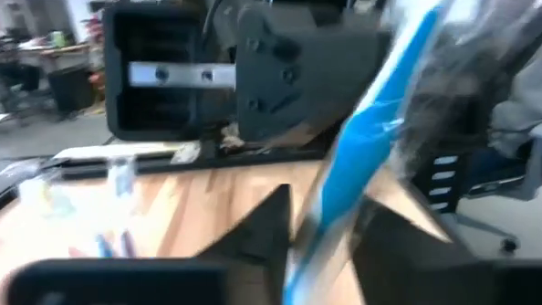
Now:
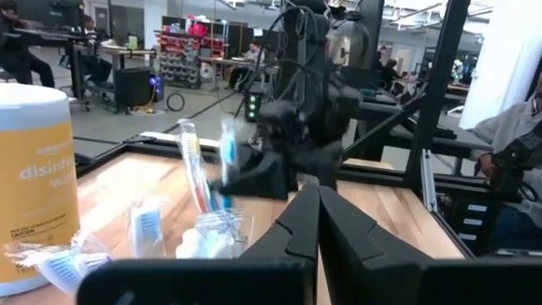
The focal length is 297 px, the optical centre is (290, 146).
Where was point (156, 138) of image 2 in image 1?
[72, 158]
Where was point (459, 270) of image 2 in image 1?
on the gripper
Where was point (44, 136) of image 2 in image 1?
out of view
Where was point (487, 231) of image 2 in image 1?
[460, 180]
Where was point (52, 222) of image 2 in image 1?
out of view
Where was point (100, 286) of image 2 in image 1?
on the gripper
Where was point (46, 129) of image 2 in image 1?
out of view
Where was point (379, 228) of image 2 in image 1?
on the gripper
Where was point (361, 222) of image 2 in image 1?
on the gripper
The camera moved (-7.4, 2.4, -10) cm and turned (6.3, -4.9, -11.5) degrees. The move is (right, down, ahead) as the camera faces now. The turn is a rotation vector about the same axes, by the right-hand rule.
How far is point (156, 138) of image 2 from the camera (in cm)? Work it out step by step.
Match in image 1: (72, 158)
Lens distortion: small
With the camera's turn undone = (72, 158) rotated by (-6.3, 4.9, 11.5) degrees = (107, 150)
Shift in x = 107 - 156 = -49 px
Pixels from centre = 107 - 290 = -183 px
Depth = (focal length * move right - pixels from centre * move ahead) / shift = (297 * (-7.4) - (-183) * (-10)) / (-49) = (-2197.8 - 1830) / (-49) = -4027.8 / (-49) = 82.2 cm
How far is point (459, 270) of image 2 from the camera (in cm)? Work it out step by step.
Match in image 1: it moves with the camera, so can't triangulate
Depth by eye: about 3.5 cm
